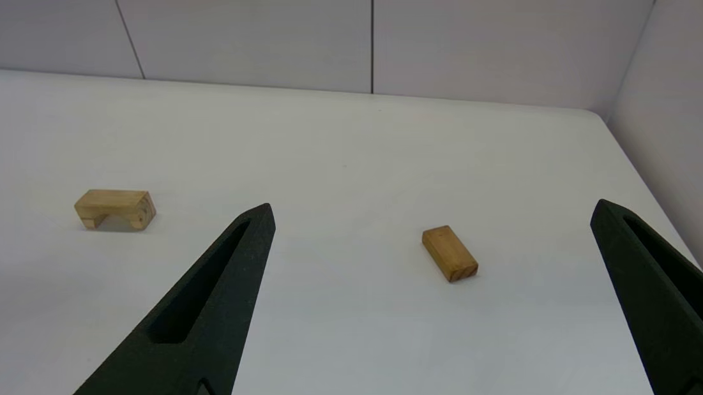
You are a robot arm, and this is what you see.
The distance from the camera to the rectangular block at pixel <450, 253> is 368 millimeters.
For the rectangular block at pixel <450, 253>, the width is 31 millimeters.
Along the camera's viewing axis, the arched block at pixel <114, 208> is 383 millimeters out.
